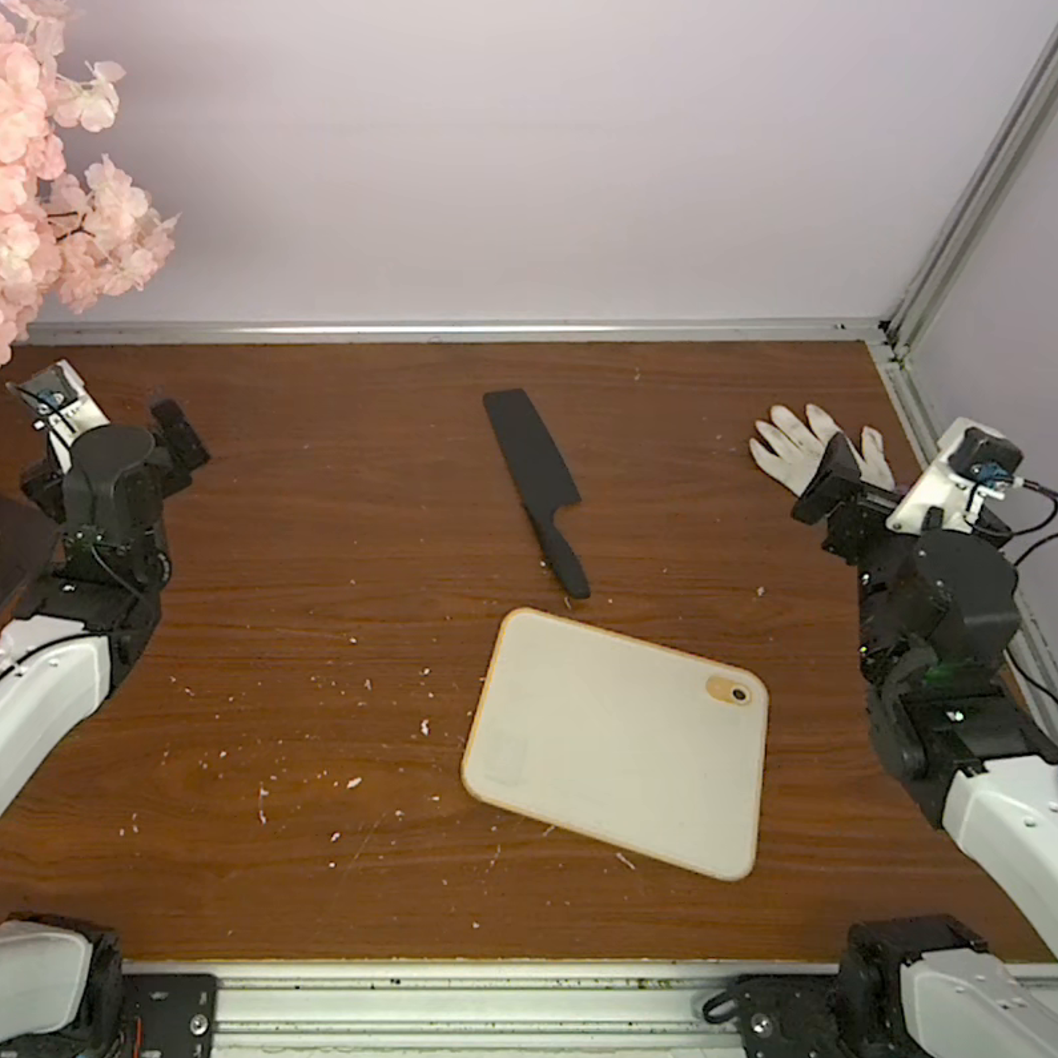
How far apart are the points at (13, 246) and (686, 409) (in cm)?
78.4
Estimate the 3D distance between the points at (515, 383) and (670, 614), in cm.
35.2
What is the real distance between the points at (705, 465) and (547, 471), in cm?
18.7
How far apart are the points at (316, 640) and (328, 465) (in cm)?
21.8
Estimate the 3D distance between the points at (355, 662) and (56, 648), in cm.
41.7
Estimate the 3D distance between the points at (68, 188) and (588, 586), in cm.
62.7
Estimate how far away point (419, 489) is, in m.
1.07
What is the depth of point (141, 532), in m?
0.67
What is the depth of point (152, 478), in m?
0.66
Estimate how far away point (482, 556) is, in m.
1.03
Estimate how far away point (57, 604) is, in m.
0.63
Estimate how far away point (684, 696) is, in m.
0.92
